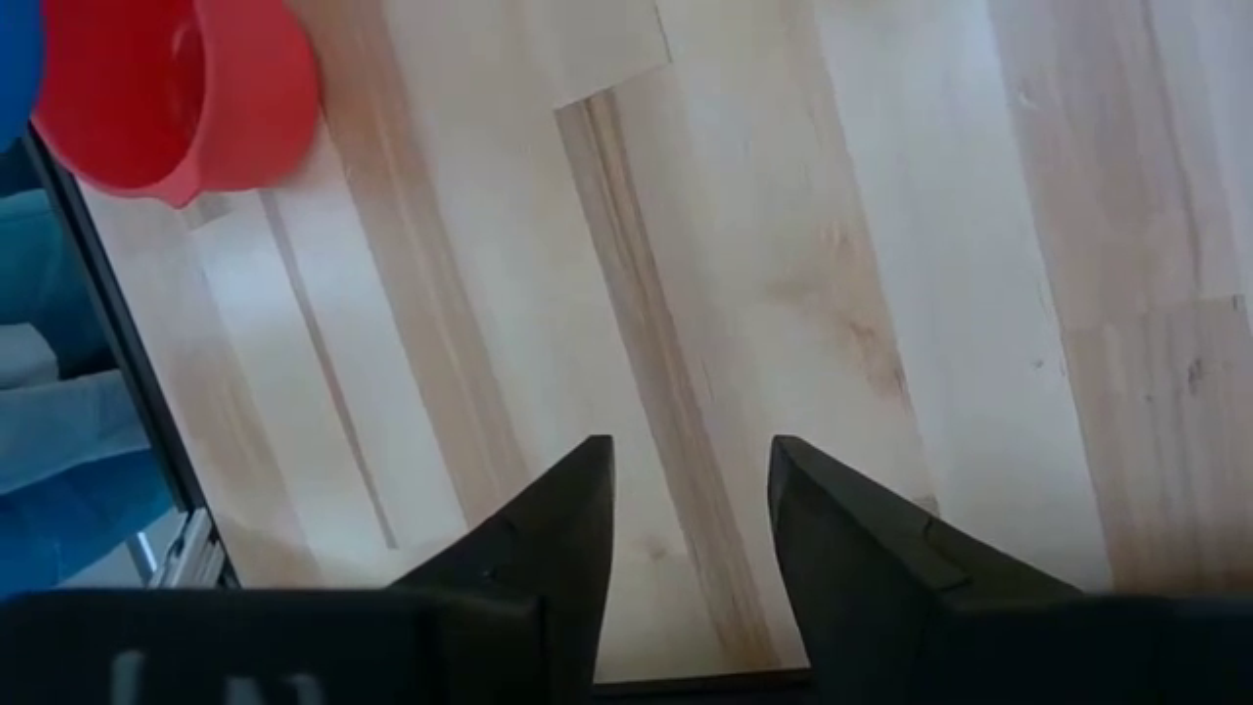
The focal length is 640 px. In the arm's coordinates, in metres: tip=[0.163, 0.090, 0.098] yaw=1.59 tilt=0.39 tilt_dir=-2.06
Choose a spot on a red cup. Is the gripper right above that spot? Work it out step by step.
Red cup: pixel (177, 110)
Going straight down, the gripper lands at: (781, 363)
Error right in the image ≈ -0.221 m
Error up in the image ≈ 0.087 m
Image right, in the arm's axes = (cos(yaw), sin(yaw)) = (cos(1.59), sin(1.59)) = (-0.019, 1.000)
Image up, in the arm's axes = (-sin(yaw), cos(yaw)) = (-1.000, -0.019)
Move = error right × image right + error up × image up = -0.221 × (-0.019, 1.000) + 0.087 × (-1.000, -0.019) = (-0.083, -0.223) m
New position = tip + move = (0.163, 0.090) + (-0.083, -0.223) = (0.080, -0.133) m
Length of the move = √((-0.083)² + (-0.223)²) = 0.238 m
Lined up (within 0.02 m)? 0.238 ≥ 0.02, so no
